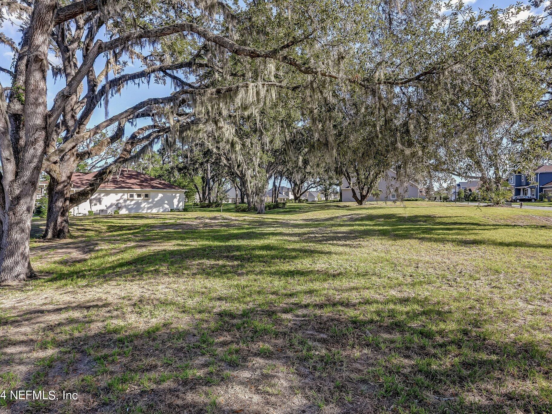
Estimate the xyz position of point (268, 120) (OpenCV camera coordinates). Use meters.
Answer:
(-0.46, -5.79, 18.04)

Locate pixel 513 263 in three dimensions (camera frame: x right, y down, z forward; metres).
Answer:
(5.44, 1.29, 6.07)

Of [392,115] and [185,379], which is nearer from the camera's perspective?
[185,379]

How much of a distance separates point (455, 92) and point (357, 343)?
23.6ft

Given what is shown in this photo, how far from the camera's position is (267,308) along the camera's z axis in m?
3.97

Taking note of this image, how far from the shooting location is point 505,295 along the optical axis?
4.27 meters

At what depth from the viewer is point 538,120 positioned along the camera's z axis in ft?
23.9

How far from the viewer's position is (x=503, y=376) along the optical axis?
7.73 feet

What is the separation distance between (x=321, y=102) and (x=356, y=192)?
98.2 feet

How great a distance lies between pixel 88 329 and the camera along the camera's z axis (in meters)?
3.45

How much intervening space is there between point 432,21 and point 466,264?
21.7 feet

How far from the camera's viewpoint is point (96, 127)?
338 inches

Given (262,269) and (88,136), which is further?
(88,136)

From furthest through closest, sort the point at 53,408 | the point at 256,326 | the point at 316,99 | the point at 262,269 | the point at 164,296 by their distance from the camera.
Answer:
the point at 316,99 → the point at 262,269 → the point at 164,296 → the point at 256,326 → the point at 53,408

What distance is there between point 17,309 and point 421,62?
10.3m

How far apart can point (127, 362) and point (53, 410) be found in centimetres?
65

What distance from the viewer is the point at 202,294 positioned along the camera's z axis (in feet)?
15.2

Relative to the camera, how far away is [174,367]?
2.62 metres

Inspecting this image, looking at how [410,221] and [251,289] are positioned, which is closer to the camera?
[251,289]

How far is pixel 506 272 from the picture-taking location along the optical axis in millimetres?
5468

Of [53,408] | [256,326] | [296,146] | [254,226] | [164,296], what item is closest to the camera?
[53,408]

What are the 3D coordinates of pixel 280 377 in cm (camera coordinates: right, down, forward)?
(4, 154, 243)

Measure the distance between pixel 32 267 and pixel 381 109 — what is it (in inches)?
378
